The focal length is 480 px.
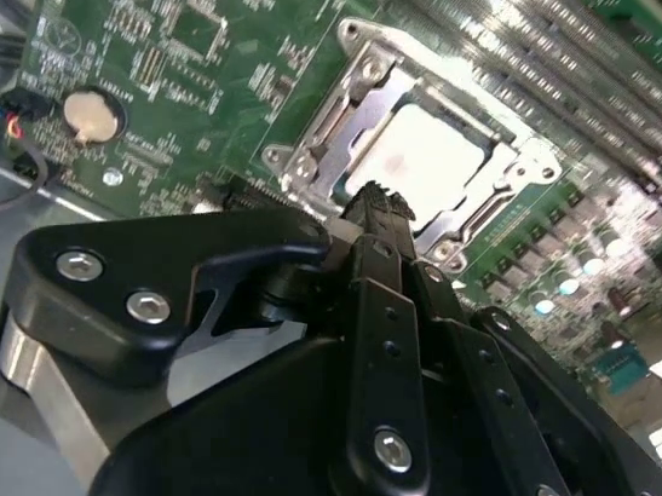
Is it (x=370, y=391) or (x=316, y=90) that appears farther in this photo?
(x=316, y=90)

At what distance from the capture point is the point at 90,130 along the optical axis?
185mm

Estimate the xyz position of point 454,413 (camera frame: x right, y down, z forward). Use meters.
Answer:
(0.022, 0.029, 0.084)

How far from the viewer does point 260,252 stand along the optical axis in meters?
0.097

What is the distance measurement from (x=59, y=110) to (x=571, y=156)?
20.0 cm

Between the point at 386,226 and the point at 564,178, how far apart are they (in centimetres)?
9.5

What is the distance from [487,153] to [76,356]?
0.155 metres

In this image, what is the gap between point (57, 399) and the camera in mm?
68

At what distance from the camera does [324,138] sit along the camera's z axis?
180 mm

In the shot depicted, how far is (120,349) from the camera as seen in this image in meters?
0.065

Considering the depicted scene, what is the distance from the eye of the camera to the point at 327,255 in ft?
0.373

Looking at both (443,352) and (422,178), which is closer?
(443,352)

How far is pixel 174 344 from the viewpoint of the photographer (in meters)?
0.069

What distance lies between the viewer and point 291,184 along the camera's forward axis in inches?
7.65

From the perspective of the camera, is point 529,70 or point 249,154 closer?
point 529,70

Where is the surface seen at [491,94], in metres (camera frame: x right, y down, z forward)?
(0.058, -0.055, 0.171)

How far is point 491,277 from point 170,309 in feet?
0.567

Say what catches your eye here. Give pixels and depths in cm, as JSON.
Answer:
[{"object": "silver cpu cover", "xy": [364, 65], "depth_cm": 16.3}]
